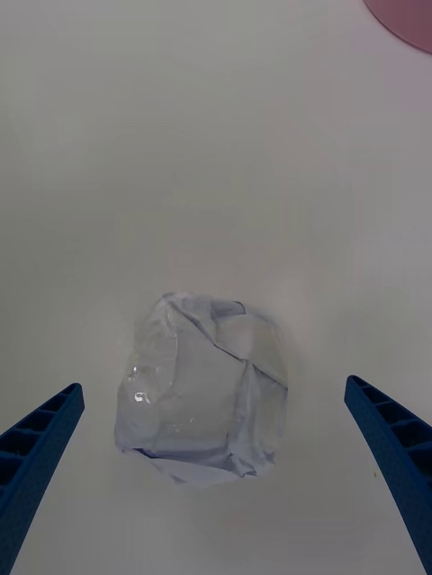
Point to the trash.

column 203, row 396

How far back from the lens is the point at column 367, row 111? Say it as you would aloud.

Twenty-one centimetres

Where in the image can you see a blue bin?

No blue bin in view

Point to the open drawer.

No open drawer visible

